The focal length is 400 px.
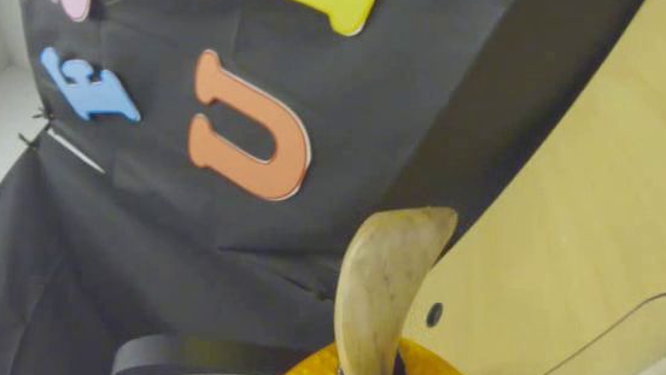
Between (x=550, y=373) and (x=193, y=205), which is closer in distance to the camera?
(x=550, y=373)

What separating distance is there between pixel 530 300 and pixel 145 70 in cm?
88.3

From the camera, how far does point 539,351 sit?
0.377m

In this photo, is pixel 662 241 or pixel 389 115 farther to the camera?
pixel 389 115

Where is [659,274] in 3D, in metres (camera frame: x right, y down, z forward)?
(0.302, 0.101, 0.258)

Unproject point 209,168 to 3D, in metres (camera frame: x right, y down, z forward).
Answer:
(-0.298, -0.049, 0.894)

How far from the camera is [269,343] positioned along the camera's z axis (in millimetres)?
954

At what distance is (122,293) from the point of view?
3.076 feet

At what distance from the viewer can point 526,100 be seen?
52.7cm

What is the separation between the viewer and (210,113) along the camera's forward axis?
0.774 meters

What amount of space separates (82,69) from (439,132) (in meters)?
0.907

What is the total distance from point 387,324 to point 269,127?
0.669m

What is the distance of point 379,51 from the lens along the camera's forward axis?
54.6 cm

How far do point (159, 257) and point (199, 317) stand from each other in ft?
0.717

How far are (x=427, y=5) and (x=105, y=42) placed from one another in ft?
2.393

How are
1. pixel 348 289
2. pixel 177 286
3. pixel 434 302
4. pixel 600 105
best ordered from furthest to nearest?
pixel 177 286, pixel 434 302, pixel 600 105, pixel 348 289

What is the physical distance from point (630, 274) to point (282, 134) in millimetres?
632

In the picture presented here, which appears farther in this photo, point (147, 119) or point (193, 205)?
point (193, 205)

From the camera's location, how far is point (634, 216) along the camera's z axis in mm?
331

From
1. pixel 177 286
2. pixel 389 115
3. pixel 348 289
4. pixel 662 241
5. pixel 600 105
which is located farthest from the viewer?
pixel 177 286

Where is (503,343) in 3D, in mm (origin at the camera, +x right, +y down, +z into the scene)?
(231, 253, 464)

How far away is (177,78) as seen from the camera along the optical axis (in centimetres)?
73.9

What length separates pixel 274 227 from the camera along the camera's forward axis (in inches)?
37.09
